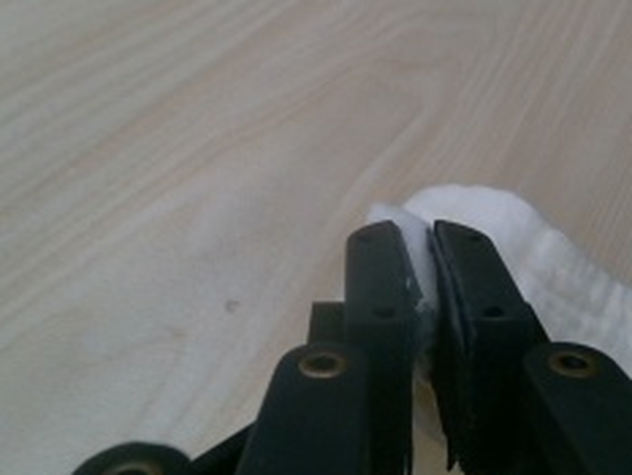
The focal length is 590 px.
Relative to the camera, point [519, 50] sits at a depth of two hundred thirty-four millimetres.
Between point [519, 50] and the cloth at [627, 327], the distance is one hundred twenty-six millimetres.
The photo places the table at [120, 112] at a depth of one hundred seventy-two millimetres.
The distance from the camera to the cloth at [627, 327] is one hundred sixty-one millimetres.
Out of point [88, 145] and point [465, 139], the one further from the camera is point [465, 139].
